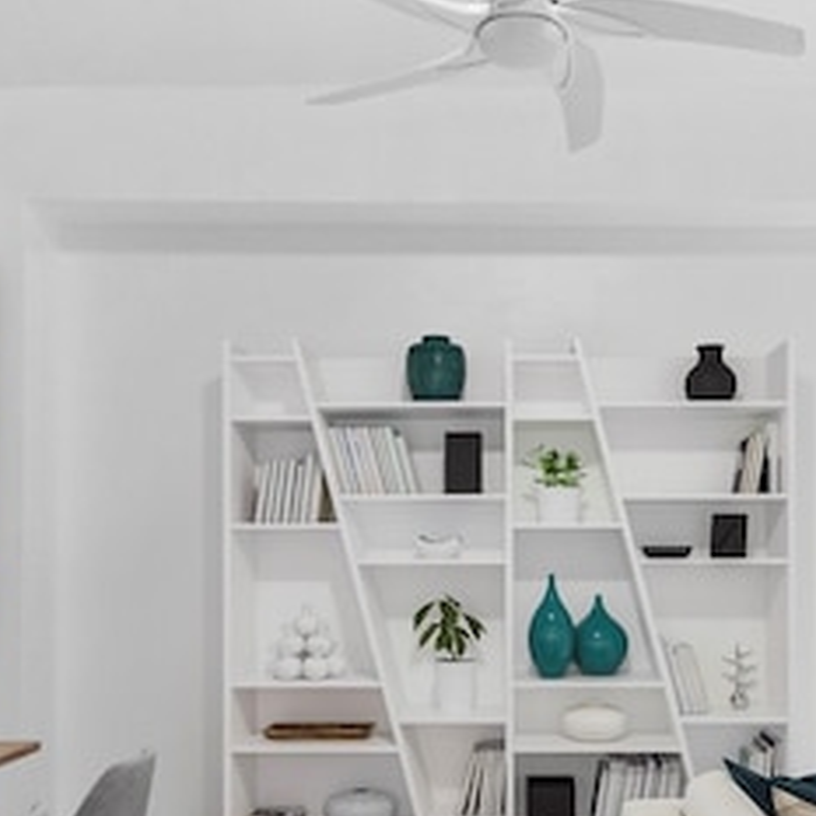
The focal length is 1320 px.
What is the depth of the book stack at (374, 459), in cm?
494.5
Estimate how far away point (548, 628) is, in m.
4.918
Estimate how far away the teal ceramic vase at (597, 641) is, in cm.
494.5
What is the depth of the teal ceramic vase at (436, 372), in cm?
496.1
